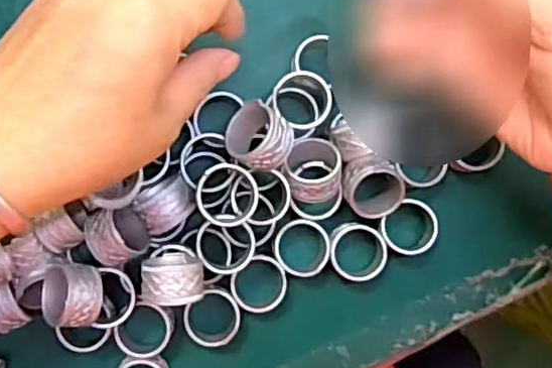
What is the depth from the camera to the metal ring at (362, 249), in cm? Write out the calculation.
Edge pixels: (358, 222), (358, 284)
Actual size across the line of sight: about 3.1 cm
Size in the image = 284 - 222 = 62 px
Focal length: about 640 px
Depth = focal length * actual size / size in the image = 640 * 3.1 / 62 = 32.0 cm
